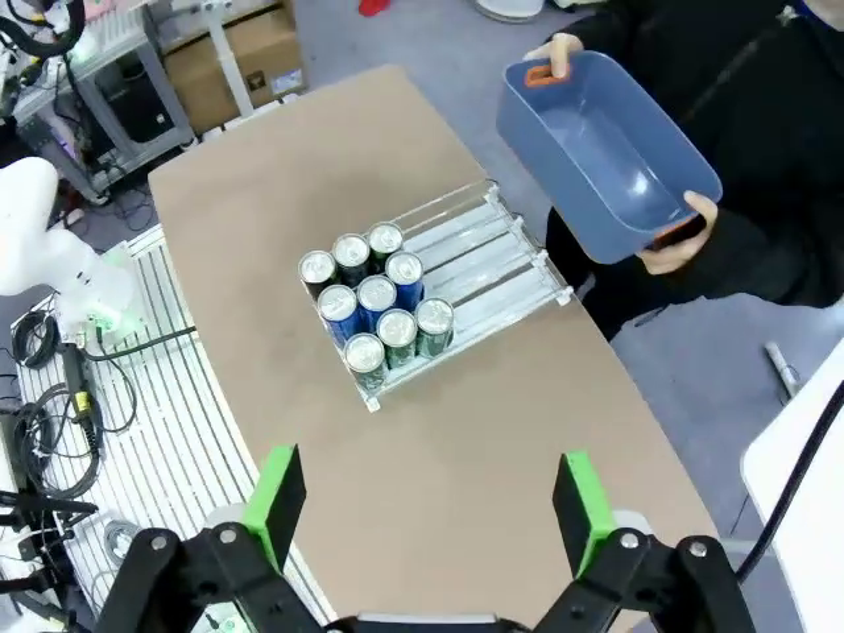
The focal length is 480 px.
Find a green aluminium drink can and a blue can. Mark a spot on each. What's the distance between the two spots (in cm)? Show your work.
Green aluminium drink can: pixel (397, 323), depth ~ 61.4 cm
Blue can: pixel (338, 302), depth ~ 61.9 cm
Offset across the image ~ 8.4 cm
Depth offset = 61.9 - 61.4 = 0.5 cm
Distance = sqrt(offset across the image**2 + depth offset**2) = sqrt(8.4**2 + 0.5**2) = 8.4 cm
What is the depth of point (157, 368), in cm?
86.3
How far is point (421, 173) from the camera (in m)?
0.856
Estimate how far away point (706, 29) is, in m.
0.447
